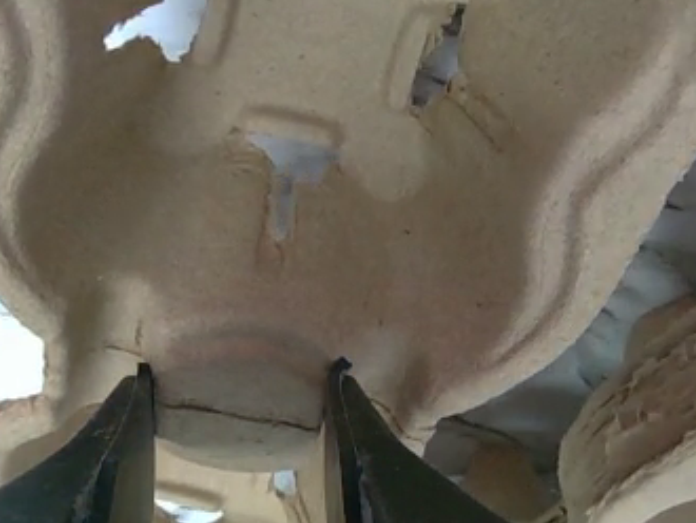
lens-to-point at [273, 357] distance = 14.6 cm.
the point at [201, 186] depth estimate = 15.3 cm.
camera distance the point at [338, 112] minus the point at [55, 355] = 2.1 cm.
camera range to the point at [74, 125] = 12.2 cm.
nearer of the point at [532, 102] and the point at [26, 492] = The point at [26, 492].
